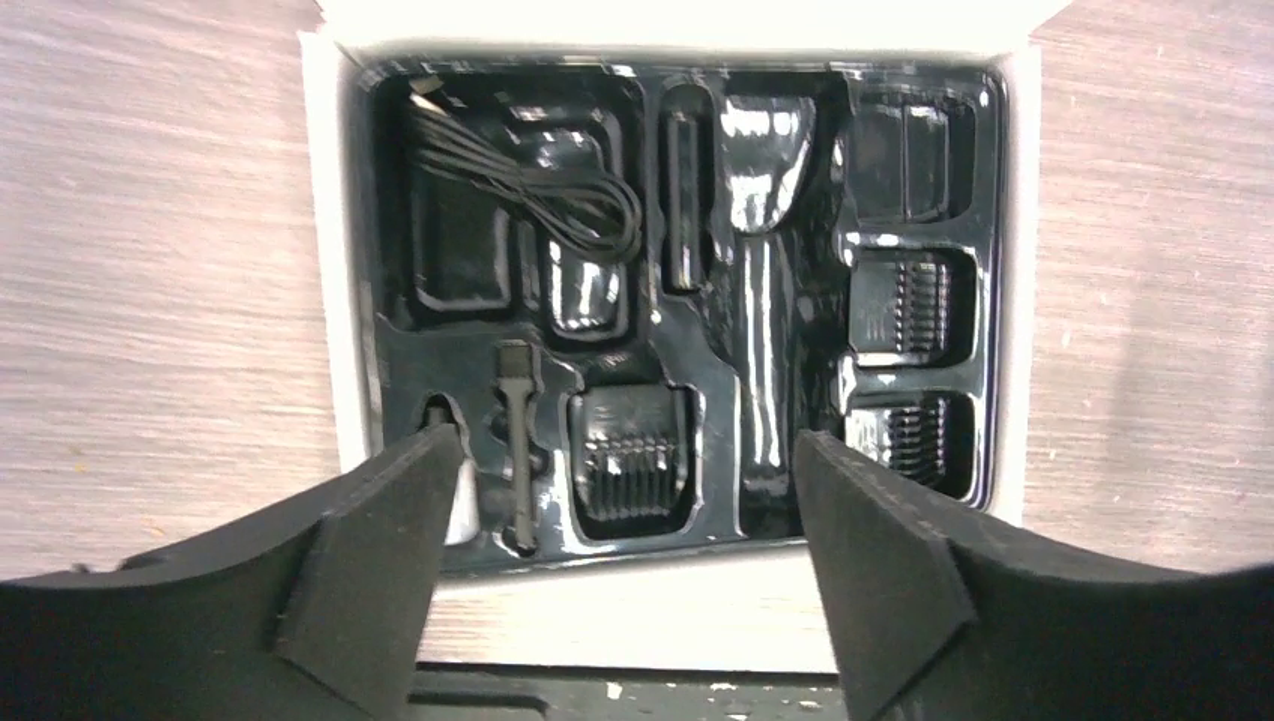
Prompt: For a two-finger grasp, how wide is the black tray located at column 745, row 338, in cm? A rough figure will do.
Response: 25 cm wide.

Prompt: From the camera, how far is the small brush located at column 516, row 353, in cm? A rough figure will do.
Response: 25 cm or so.

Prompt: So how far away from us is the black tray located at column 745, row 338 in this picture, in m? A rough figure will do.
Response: Looks like 0.27 m.

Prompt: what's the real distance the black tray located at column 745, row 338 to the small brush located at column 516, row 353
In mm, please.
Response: Just about 96 mm.

